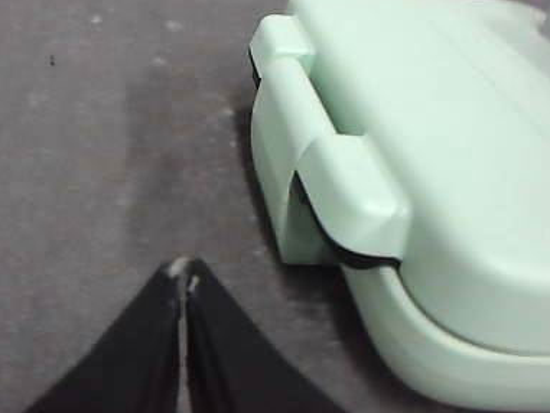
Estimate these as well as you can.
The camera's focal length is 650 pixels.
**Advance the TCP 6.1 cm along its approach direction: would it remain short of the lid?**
Yep

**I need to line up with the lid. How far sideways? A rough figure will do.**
Just about 10 cm to the right.

